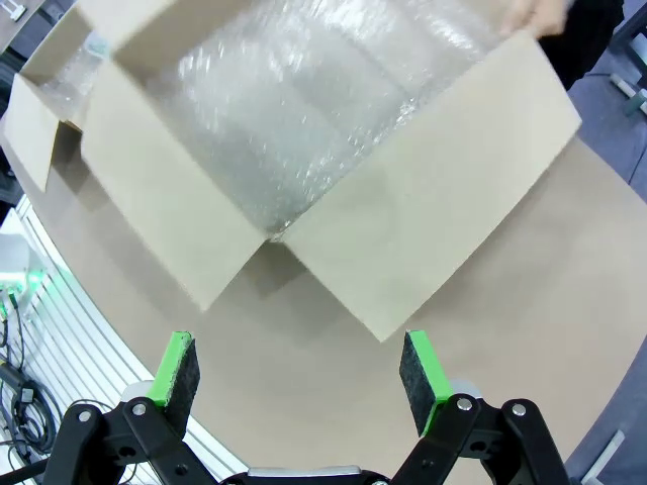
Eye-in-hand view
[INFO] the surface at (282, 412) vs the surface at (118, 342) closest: The surface at (282, 412).
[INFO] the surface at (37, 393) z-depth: 23.5 in.
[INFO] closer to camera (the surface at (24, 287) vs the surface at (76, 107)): The surface at (76, 107).
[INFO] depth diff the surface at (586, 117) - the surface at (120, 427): 44.6 in.
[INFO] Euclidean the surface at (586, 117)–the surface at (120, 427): 69.0 in.
